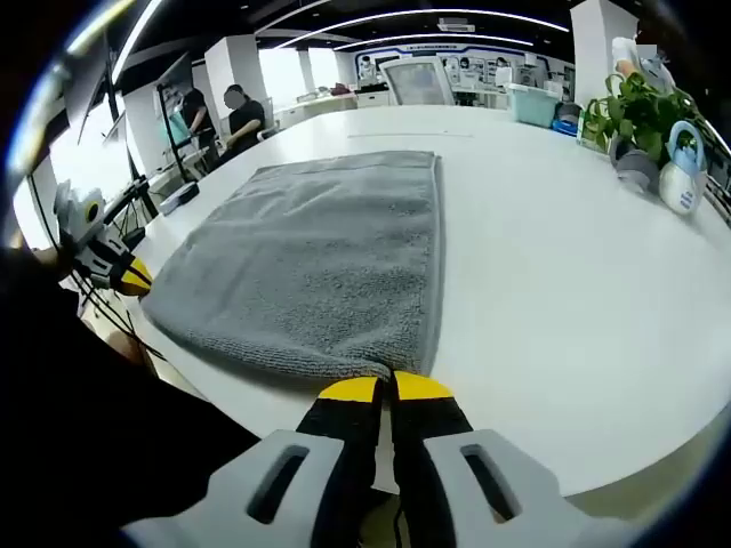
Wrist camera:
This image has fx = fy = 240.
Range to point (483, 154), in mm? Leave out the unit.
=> 351
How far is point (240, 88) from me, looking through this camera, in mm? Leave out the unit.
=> 1544
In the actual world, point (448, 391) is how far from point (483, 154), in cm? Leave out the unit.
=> 38.6
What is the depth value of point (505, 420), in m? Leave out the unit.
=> 0.093
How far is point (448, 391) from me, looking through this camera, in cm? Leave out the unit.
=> 8.5
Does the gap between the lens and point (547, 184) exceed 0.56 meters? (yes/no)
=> No
